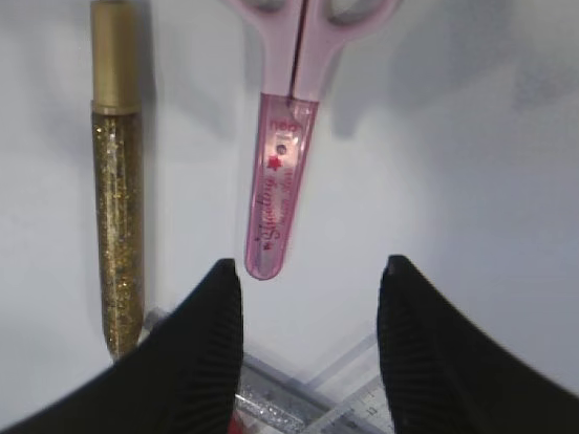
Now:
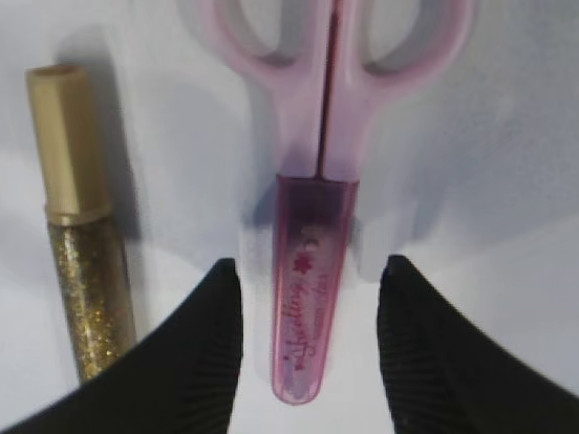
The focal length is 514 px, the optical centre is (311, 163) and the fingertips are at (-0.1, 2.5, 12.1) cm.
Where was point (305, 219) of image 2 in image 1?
[278, 127]
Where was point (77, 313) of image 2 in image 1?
[104, 185]
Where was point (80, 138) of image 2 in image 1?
[123, 51]
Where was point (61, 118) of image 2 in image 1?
[112, 35]
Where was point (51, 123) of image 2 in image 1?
[105, 37]
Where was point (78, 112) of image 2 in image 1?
[124, 32]
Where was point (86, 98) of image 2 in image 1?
[130, 24]
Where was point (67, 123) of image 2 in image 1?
[116, 38]
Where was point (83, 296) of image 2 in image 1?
[111, 171]
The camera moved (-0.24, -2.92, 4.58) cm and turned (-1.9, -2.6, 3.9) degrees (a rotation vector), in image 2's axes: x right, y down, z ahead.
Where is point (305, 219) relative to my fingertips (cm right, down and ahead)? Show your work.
In image 1: (278, 127)
Lens distortion: small
Corrected for the turn = (278, 127) rotated by (1.9, 2.6, -3.9) degrees = (298, 111)
Parallax in y = 111 − 219 = -108 px
Pixels from centre = 111 − 163 = -52 px
Depth = (focal length × move down − pixels from centre × move ahead) ÷ parallax = (514 × (-2.92) − (-52) × 4.58) ÷ (-108) = (-1500.88 − (-238.16)) ÷ (-108) = -1262.72 ÷ (-108) = 11.7 cm
Right of the camera = (x − centre x) × depth ÷ focal length = (305 − 311) × 11.7 ÷ 514 = -0.1 cm
Down from the camera = (y − centre y) × depth ÷ focal length = (219 − 163) × 11.7 ÷ 514 = 1.3 cm
Offset = (right, down, depth) − fingertips = (-0.1, 1.3, 11.7) − (-0.1, 2.5, 12.1) = (0.0, -1.2, -0.4) cm
Between the fingers? maybe
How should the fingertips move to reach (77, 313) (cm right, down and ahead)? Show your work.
In image 1: (104, 185)
Lens distortion: small
Corrected for the turn = (104, 185) rotated by (1.9, 2.6, -3.9) degrees = (132, 181)
Parallax in y = 181 − 313 = -132 px
Pixels from centre = 181 − 163 = 18 px
Depth = (focal length × move down − pixels from centre × move ahead) ÷ parallax = (514 × (-2.92) − 18 × 4.58) ÷ (-132) = (-1500.88 − 82.44) ÷ (-132) = -1583.32 ÷ (-132) = 12.0 cm
Right of the camera = (x − centre x) × depth ÷ focal length = (77 − 311) × 12.0 ÷ 514 = -5.5 cm
Down from the camera = (y − centre y) × depth ÷ focal length = (313 − 163) × 12.0 ÷ 514 = 3.5 cm
Offset = (right, down, depth) − fingertips = (-5.5, 3.5, 12.0) − (-0.1, 2.5, 12.1) = (-5.4, 1.0, -0.1) cm
Between the fingers? no
